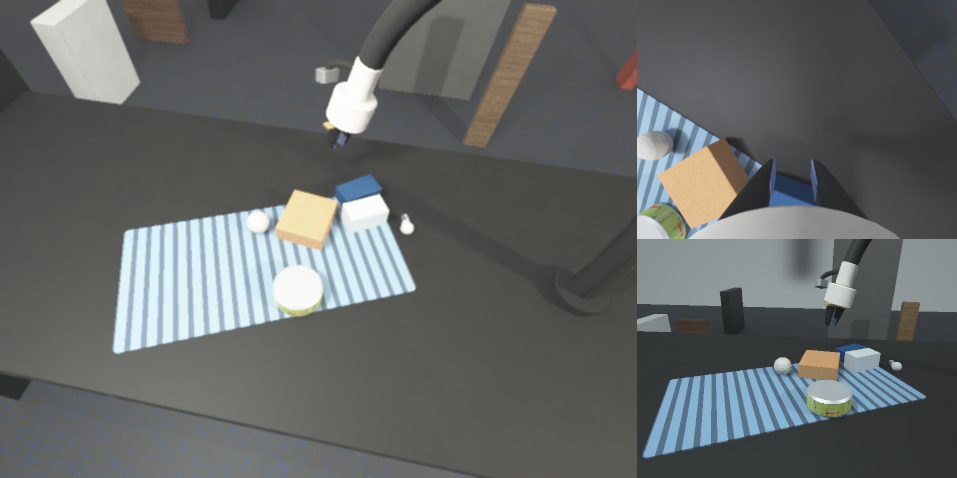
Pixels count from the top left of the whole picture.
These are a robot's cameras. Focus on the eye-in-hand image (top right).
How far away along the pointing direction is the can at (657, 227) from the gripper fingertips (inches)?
roughly 2.6 inches

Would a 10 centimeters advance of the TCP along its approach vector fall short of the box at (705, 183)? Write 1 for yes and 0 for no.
0

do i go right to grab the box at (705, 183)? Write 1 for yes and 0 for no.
0

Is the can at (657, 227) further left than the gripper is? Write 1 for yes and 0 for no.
1

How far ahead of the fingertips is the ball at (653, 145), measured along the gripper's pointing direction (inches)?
roughly 3.3 inches

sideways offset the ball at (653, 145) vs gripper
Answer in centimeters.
18.9 centimeters left

